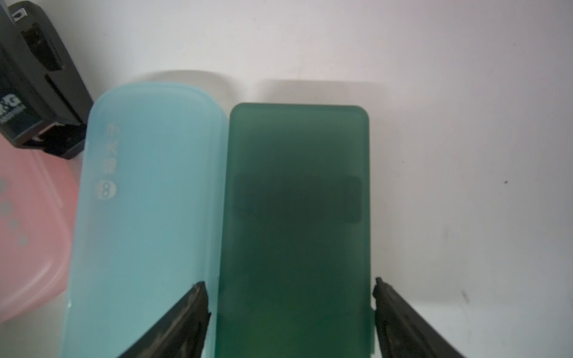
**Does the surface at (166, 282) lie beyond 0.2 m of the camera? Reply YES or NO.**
NO

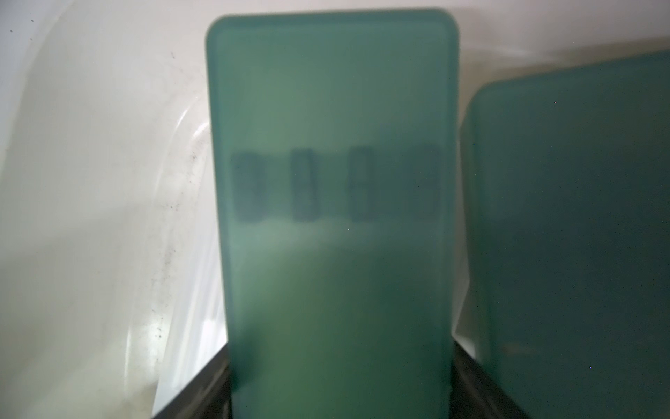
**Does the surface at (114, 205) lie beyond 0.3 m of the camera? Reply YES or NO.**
NO

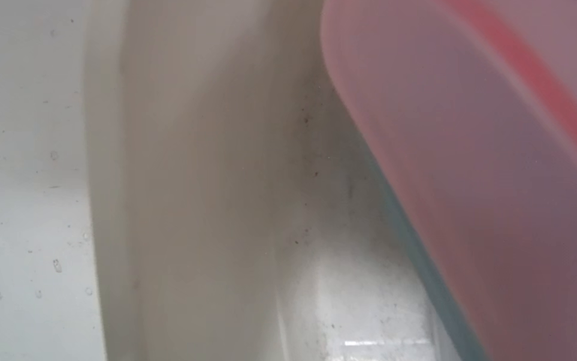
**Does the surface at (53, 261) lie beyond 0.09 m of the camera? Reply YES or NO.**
YES

